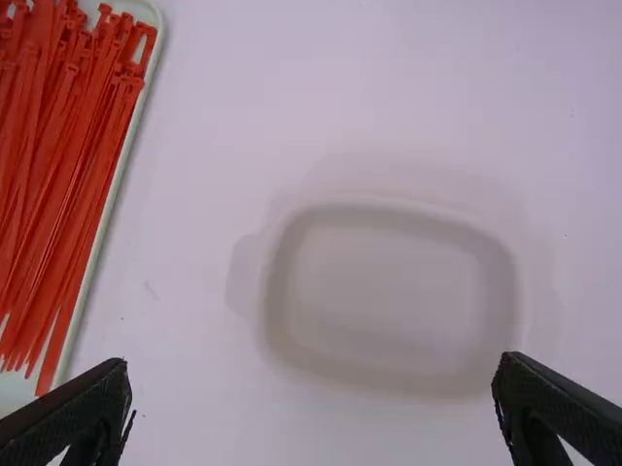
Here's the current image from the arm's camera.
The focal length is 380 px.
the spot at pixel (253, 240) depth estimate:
0.323 metres
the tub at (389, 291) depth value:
0.312 metres
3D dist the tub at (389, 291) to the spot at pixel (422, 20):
0.248 metres
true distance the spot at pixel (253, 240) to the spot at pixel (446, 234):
0.159 metres
